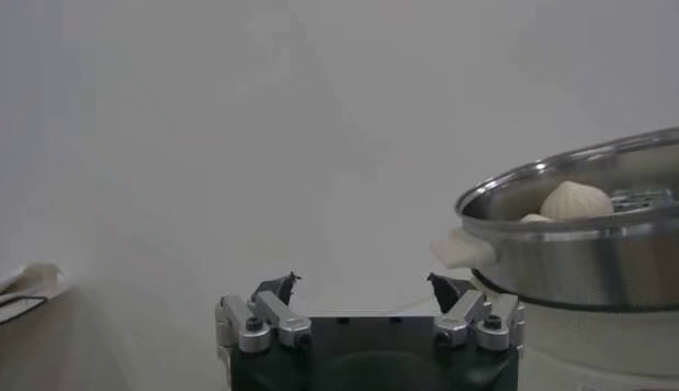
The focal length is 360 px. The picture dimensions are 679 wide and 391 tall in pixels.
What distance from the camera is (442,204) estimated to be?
66.8 cm

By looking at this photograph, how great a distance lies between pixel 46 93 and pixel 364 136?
548mm

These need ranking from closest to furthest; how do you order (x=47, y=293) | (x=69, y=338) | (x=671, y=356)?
(x=671, y=356)
(x=47, y=293)
(x=69, y=338)

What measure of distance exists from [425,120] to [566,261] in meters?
0.41

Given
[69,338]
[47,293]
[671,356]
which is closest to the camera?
[671,356]

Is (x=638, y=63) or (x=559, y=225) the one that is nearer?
(x=559, y=225)

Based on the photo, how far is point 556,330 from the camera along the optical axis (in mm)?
309

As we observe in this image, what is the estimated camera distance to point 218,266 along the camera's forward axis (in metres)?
0.67

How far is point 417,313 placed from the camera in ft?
2.15

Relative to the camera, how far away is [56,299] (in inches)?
25.87

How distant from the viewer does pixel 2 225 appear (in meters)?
0.64

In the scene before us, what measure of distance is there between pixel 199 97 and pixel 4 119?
0.33 m

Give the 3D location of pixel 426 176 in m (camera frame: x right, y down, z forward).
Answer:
(0.159, -0.035, 0.659)

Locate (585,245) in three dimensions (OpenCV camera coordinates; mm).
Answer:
(186, 38, 268)

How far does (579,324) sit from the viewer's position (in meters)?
0.29

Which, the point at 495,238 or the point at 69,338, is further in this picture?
the point at 69,338

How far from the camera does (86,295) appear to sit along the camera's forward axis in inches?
26.14

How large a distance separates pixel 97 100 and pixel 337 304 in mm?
561

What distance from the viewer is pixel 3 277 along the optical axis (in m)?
0.58

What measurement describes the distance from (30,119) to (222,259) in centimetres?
40.1

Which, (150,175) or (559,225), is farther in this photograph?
(150,175)

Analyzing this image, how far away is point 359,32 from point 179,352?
67.7 centimetres

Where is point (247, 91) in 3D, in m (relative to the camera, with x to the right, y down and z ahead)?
(-0.160, -0.180, 0.631)
